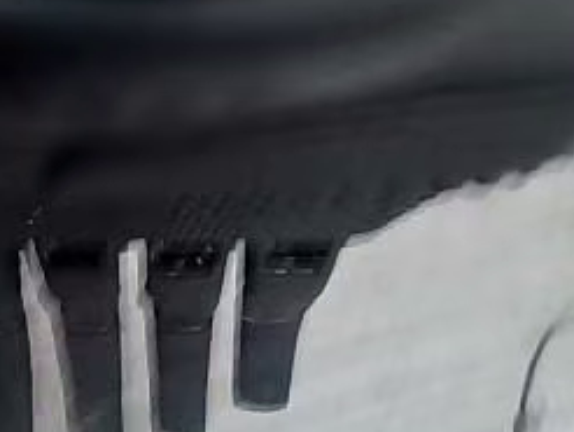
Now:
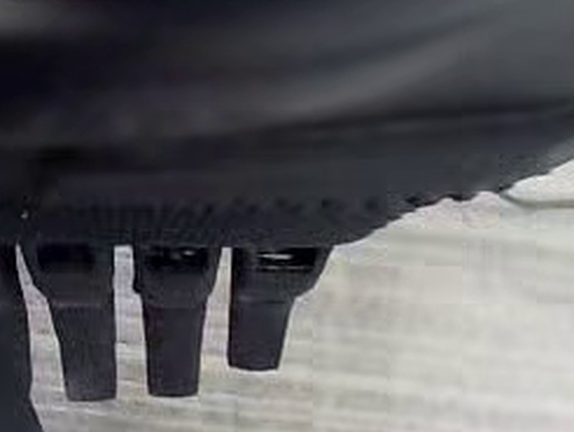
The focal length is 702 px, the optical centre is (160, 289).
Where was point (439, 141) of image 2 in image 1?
on the gripper
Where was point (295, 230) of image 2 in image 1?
on the gripper
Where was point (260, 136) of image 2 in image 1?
on the gripper
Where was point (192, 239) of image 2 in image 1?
on the gripper
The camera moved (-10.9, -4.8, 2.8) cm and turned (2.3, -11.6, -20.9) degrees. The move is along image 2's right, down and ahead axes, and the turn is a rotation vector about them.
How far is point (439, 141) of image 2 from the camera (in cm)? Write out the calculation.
Same point in image 1: it moves with the camera, so can't triangulate
Depth by eye ≈ 7.2 cm
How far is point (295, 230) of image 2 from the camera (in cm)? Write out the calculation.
Same point in image 1: it moves with the camera, so can't triangulate
Depth by eye ≈ 9.5 cm
